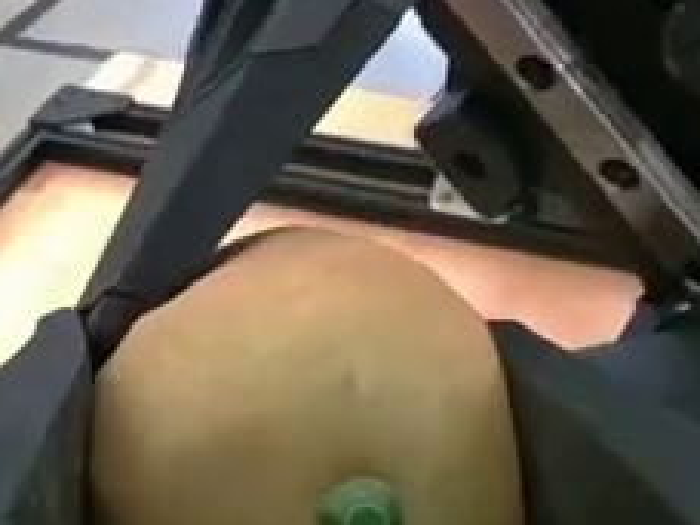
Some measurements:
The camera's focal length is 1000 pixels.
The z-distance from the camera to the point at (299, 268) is 4.1in.
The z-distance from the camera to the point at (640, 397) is 3.6in.
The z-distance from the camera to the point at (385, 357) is 3.8in.
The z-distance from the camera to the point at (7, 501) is 2.7in.
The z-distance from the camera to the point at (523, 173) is 6.9in.
